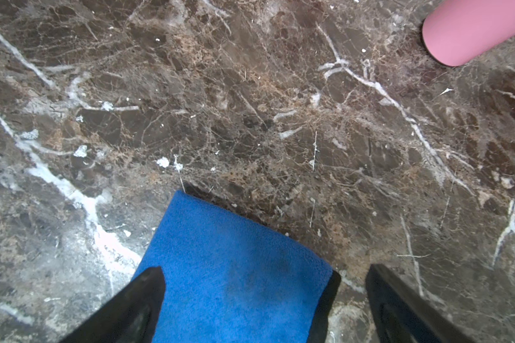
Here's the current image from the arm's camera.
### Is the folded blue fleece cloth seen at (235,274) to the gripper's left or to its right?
My answer: left.

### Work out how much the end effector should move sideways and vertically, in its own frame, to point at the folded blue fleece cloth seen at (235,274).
Shift 2.4 centimetres left and 5.8 centimetres down.

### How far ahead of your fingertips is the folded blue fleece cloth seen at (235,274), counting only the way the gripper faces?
It's 4.4 centimetres.

